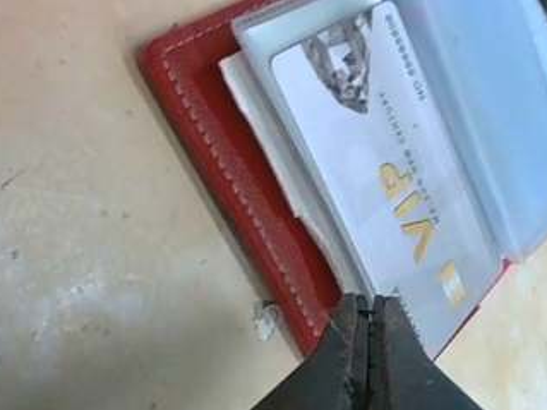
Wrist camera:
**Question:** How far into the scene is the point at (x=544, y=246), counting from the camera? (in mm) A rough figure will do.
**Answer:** about 243 mm

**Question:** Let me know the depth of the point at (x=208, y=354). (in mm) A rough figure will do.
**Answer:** about 159 mm

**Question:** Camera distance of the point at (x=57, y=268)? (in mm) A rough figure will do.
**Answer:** about 143 mm

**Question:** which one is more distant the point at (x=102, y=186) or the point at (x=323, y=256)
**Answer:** the point at (x=323, y=256)

